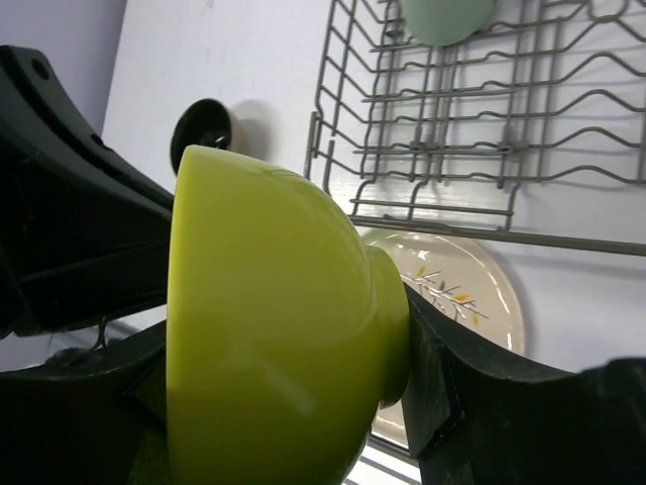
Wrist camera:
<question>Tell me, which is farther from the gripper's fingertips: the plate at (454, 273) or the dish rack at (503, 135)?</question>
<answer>dish rack</answer>
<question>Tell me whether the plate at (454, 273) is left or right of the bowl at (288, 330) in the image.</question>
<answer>right</answer>
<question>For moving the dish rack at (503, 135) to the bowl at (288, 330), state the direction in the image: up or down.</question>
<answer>down</answer>
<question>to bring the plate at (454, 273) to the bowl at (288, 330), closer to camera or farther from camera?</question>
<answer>closer</answer>
